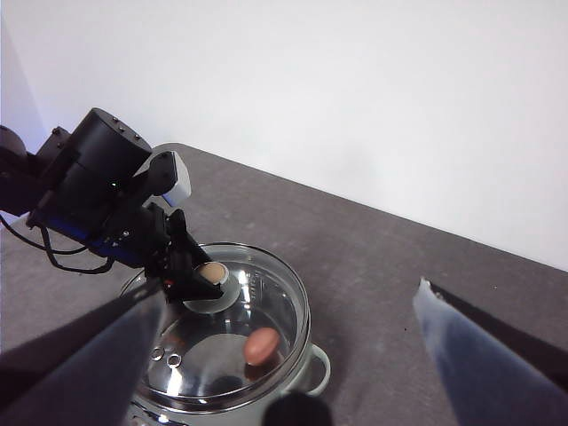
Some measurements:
How far off is the spot at (122, 321) from whoever took this picture? about 10.0 cm
the depth at the egg at (261, 346)? about 51.2 cm
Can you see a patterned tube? no
